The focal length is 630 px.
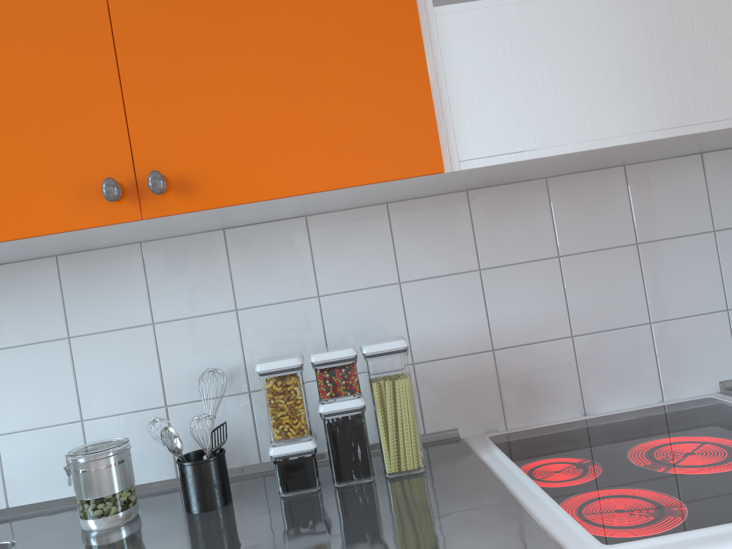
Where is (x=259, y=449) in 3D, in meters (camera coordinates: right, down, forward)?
(-0.20, 0.41, 1.42)

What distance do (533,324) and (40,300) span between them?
3.64ft

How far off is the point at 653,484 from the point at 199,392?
2.90 feet

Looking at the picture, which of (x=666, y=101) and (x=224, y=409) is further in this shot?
(x=224, y=409)

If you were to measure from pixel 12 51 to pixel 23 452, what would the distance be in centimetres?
85

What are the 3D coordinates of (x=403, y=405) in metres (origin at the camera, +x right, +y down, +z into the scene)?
(0.11, 0.27, 1.23)

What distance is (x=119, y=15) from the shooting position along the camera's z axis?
3.49 feet

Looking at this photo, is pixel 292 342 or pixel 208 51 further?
pixel 292 342

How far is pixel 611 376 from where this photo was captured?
1.46m

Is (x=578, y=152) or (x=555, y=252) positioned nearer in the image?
(x=578, y=152)

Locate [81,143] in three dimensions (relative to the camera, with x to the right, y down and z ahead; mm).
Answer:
(-443, -207, 1058)

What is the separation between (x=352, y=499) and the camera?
114 centimetres

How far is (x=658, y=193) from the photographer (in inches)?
58.0

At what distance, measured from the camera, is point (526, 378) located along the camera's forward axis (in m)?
1.45

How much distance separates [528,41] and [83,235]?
0.86 metres

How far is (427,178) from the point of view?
113cm

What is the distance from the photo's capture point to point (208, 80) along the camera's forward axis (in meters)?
1.07

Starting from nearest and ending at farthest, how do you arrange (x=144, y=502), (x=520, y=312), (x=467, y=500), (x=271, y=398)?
(x=467, y=500), (x=271, y=398), (x=144, y=502), (x=520, y=312)

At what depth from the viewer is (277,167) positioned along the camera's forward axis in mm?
1073

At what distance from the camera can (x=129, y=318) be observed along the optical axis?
1411 mm

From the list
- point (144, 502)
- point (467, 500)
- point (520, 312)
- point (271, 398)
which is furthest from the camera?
point (520, 312)

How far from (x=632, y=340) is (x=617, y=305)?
0.09 metres

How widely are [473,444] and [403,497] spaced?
1.00 ft
